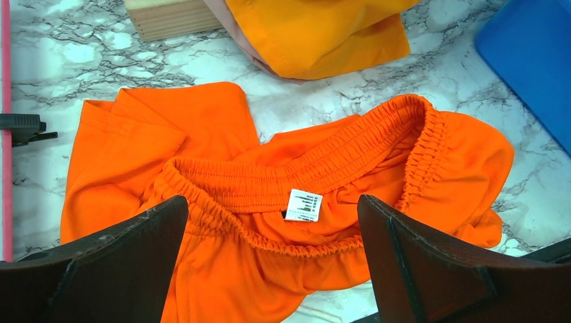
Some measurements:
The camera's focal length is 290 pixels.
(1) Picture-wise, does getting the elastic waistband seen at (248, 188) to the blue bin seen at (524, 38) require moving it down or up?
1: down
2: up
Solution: 2
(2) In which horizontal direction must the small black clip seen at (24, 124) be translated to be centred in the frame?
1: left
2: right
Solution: 2
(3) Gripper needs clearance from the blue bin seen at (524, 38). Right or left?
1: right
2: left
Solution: 2
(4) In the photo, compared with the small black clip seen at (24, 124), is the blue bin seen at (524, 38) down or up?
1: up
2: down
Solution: 1
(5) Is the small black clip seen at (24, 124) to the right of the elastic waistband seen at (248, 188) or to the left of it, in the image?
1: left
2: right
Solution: 1
